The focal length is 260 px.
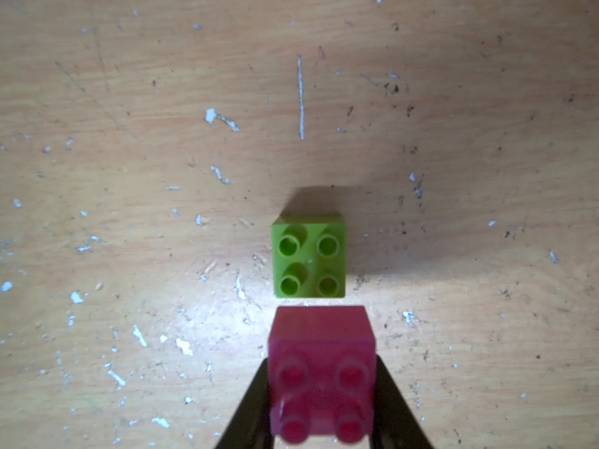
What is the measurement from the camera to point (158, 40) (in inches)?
4.65

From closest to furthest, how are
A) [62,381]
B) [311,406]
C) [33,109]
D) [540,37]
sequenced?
1. [311,406]
2. [540,37]
3. [33,109]
4. [62,381]

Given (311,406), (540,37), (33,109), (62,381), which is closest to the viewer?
(311,406)

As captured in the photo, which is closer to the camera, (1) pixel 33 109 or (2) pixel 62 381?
(1) pixel 33 109

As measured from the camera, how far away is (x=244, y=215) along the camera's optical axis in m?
0.13

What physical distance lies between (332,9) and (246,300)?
13.2cm

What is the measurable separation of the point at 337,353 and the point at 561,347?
143 mm

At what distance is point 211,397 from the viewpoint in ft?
0.49

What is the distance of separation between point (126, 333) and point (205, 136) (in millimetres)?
109

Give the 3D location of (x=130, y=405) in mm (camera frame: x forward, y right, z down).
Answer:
(156, -97, 97)

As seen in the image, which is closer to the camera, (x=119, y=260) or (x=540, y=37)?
(x=540, y=37)

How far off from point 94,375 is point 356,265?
0.16m

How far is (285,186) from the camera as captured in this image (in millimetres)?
126

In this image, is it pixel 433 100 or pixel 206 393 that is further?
pixel 206 393

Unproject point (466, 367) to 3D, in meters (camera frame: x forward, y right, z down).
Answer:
(0.136, 0.090, 0.071)

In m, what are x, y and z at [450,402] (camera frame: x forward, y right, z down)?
(0.141, 0.083, 0.091)

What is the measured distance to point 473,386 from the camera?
138 mm

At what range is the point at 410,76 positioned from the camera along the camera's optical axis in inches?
4.43

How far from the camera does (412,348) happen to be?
0.14 metres

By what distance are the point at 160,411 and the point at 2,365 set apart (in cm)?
9.2

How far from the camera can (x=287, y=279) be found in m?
0.11

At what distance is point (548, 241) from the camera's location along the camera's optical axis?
121 millimetres

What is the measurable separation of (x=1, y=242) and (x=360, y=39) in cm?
20.1
